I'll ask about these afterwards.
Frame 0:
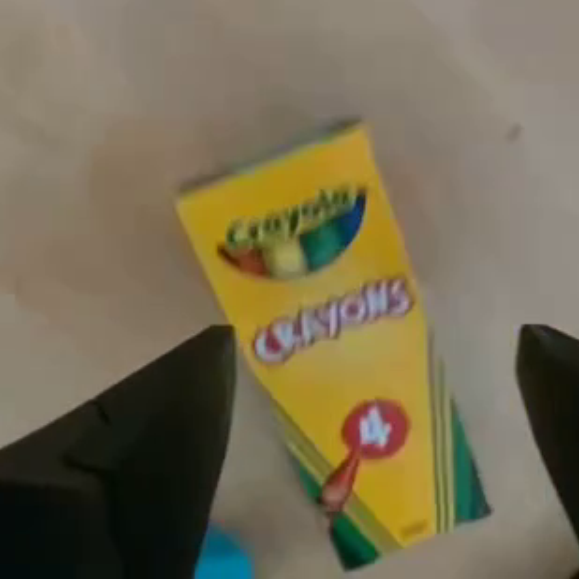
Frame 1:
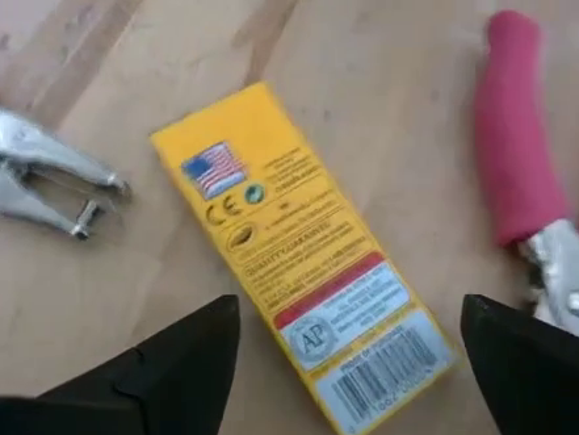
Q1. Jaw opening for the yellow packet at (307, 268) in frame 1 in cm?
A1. 3.7cm

